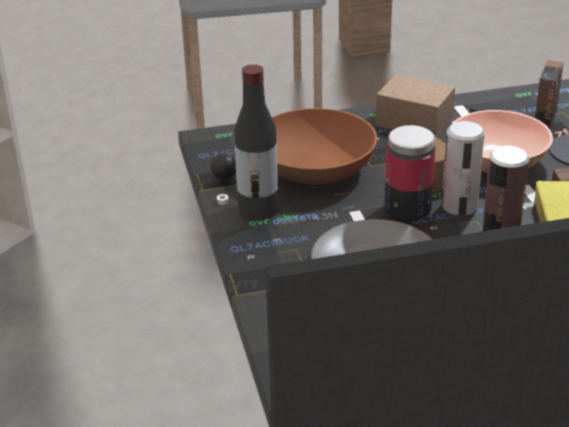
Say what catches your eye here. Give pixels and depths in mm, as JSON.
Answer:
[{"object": "bowl", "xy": [322, 145], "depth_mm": 1693}, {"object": "jar", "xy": [409, 173], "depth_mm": 1468}]

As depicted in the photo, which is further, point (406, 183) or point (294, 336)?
point (406, 183)

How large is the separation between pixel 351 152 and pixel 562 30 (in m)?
2.596

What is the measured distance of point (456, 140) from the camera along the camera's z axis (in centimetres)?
145.8

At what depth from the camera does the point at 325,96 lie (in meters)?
3.580

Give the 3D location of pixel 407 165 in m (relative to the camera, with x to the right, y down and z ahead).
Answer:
(0.173, -0.068, 1.461)

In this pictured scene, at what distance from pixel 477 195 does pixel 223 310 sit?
1212 mm

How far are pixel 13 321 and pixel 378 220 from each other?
139.7 cm

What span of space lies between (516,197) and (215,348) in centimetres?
122.8

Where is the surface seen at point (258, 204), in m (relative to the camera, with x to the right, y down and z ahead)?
(-0.038, -0.014, 1.513)

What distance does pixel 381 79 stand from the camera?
3680mm

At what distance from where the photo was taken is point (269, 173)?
58.75 inches

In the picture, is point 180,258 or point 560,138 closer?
point 560,138

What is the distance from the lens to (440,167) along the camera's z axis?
1.560 meters

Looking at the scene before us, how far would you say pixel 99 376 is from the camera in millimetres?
2420

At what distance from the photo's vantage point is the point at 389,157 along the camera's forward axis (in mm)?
1476

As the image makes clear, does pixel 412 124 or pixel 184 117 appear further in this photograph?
pixel 184 117

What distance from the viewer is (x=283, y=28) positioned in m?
4.076
